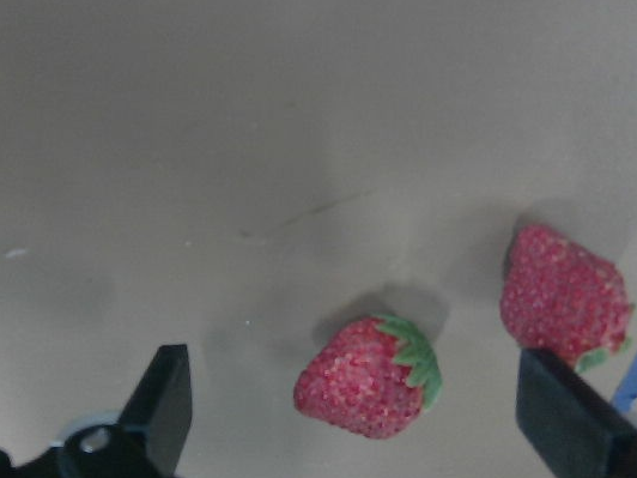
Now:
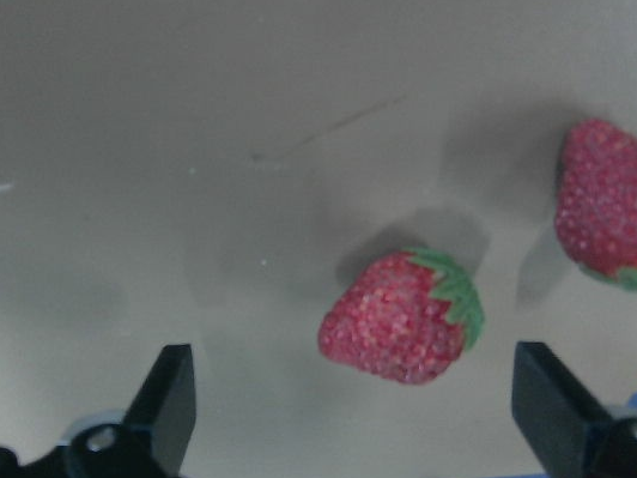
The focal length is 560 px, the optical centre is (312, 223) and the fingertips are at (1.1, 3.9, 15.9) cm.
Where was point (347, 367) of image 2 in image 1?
[319, 421]
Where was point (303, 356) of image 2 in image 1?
[281, 405]
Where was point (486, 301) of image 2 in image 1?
[446, 365]
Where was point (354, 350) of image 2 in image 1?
[325, 406]
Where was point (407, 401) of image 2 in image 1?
[373, 453]
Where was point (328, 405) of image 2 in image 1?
[302, 454]
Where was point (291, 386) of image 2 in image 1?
[268, 435]
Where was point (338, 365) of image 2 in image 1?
[310, 419]
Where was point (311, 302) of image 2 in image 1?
[289, 359]
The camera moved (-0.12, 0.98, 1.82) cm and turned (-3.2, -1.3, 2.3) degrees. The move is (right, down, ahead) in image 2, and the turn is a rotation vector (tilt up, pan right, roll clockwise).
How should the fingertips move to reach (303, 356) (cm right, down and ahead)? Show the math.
Same point in image 1: (281, 405)
Lens distortion: small
Corrected for the turn = (281, 405) rotated by (3.2, 1.3, -2.3) degrees = (301, 372)
Shift in y = 372 - 356 = 16 px
Pixels from centre = 372 - 223 = 149 px
Depth = (focal length × move down - pixels from centre × move ahead) / shift = (560 × 0.98 - 149 × 1.82) / 16 = (548.8 - 271.18) / 16 = 277.62 / 16 = 17.4 cm
Right of the camera = (x - centre x) × depth / focal length = (303 - 312) × 17.4 / 560 = -0.3 cm
Down from the camera = (y - centre y) × depth / focal length = (356 - 223) × 17.4 / 560 = 4.1 cm
Offset = (right, down, depth) - fingertips = (-0.3, 4.1, 17.4) - (1.1, 3.9, 15.9) = (-1.4, 0.2, 1.5) cm
Between the fingers? maybe
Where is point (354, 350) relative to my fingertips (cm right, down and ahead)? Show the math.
Same point in image 1: (325, 406)
Lens distortion: small
Corrected for the turn = (325, 406) rotated by (3.2, 1.3, -2.3) degrees = (344, 371)
Shift in y = 371 - 350 = 21 px
Pixels from centre = 371 - 223 = 148 px
Depth = (focal length × move down - pixels from centre × move ahead) / shift = (560 × 0.98 - 148 × 1.82) / 21 = (548.8 - 269.36) / 21 = 279.44 / 21 = 13.3 cm
Right of the camera = (x - centre x) × depth / focal length = (354 - 312) × 13.3 / 560 = 1.0 cm
Down from the camera = (y - centre y) × depth / focal length = (350 - 223) × 13.3 / 560 = 3.0 cm
Offset = (right, down, depth) - fingertips = (1.0, 3.0, 13.3) - (1.1, 3.9, 15.9) = (-0.1, -0.9, -2.6) cm
Between the fingers? maybe
